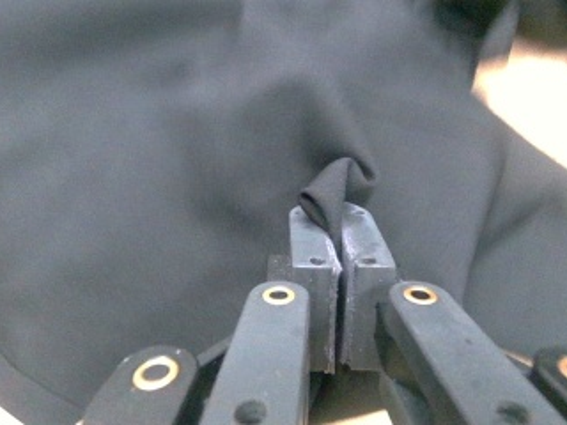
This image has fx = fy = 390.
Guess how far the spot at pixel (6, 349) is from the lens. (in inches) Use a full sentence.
The spot at pixel (6, 349) appears at a camera distance of 7.4 in.
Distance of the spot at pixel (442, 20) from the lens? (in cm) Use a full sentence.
The z-distance from the camera to the spot at pixel (442, 20) is 23.4 cm.
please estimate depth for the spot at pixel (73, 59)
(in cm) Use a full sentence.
The range from the camera to the spot at pixel (73, 59) is 22.0 cm.
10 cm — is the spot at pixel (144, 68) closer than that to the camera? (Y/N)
N
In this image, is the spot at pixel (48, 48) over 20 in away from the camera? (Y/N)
N
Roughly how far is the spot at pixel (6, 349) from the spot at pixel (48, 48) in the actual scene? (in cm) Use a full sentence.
The spot at pixel (48, 48) lies at a distance from the spot at pixel (6, 349) of about 16.3 cm.
